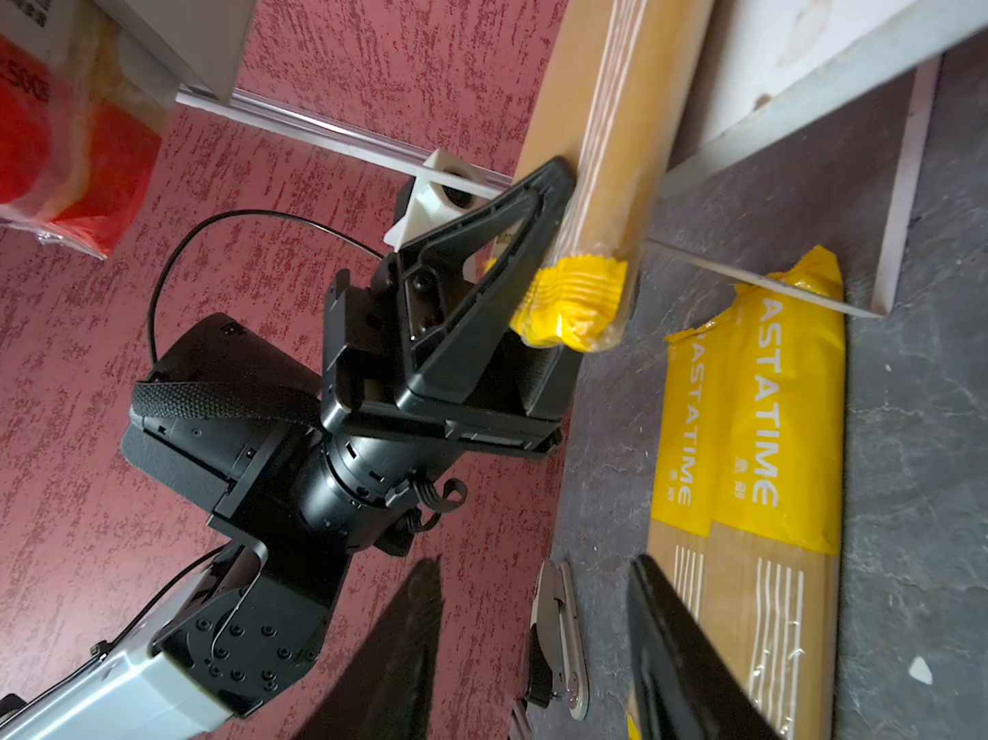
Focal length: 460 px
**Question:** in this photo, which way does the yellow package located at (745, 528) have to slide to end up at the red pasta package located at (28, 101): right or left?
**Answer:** left

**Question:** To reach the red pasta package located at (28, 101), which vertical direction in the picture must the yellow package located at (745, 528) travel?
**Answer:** up

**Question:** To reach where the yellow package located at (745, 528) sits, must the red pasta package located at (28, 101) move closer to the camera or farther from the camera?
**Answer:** farther

